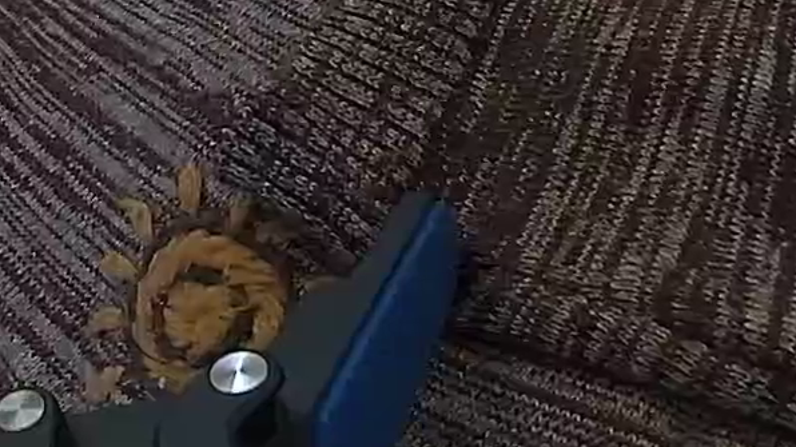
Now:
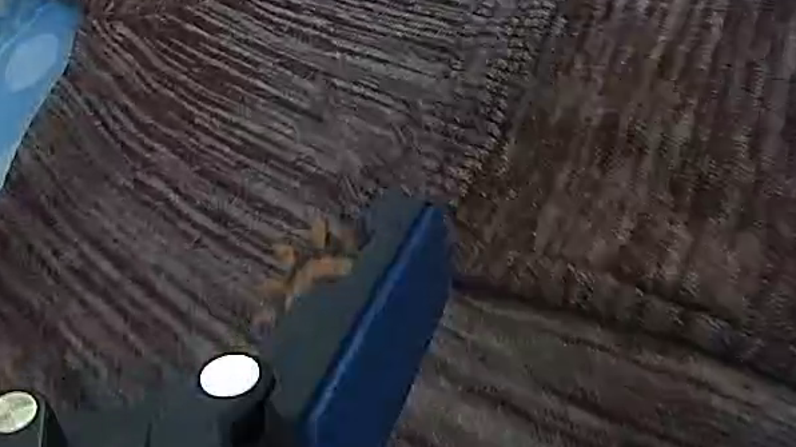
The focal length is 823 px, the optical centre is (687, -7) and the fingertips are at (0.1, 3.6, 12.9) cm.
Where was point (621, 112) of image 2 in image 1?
[660, 38]
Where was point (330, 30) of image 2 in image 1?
out of view
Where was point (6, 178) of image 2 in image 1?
out of view
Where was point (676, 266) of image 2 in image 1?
[760, 305]
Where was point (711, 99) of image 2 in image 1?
out of view
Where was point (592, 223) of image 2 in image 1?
[617, 225]
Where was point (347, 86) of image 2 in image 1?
out of view
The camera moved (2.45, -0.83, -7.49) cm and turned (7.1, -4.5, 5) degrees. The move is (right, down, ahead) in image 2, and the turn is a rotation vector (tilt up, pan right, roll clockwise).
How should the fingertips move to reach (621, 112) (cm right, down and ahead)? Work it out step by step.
Same point in image 1: (660, 38)
Lens distortion: small
With the camera's turn undone = (660, 38) rotated by (-7.1, 4.5, -5) degrees = (733, 141)
Disparity in x = 733 - 621 = 112 px
Pixels from centre = 733 - 687 = 46 px
Depth = (focal length × move right - pixels from centre × move ahead) / disparity = (823 × 2.45 - 46 × (-7.49)) / 112 = (2016.35 - (-344.54)) / 112 = 2360.89 / 112 = 21.1 cm
Right of the camera = (x - centre x) × depth / focal length = (621 - 687) × 21.1 / 823 = -1.7 cm
Down from the camera = (y - centre y) × depth / focal length = (112 - (-7)) × 21.1 / 823 = 3.1 cm
Offset = (right, down, depth) - fingertips = (-1.7, 3.1, 21.1) - (0.1, 3.6, 12.9) = (-1.8, -0.5, 8.2) cm
Would closing now pinch that exact spot? no
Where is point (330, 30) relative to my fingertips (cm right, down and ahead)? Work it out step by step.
Same point in image 1: out of view, so can't triangulate
Depth ≈ 25.5 cm
Right of the camera ≈ -11.9 cm
Down from the camera ≈ 1.2 cm
Offset = (right, down, depth) - fingertips = (-11.9, 1.2, 25.5) - (0.1, 3.6, 12.9) = (-12.0, -2.4, 12.6) cm
Would closing now pinch that exact spot? no
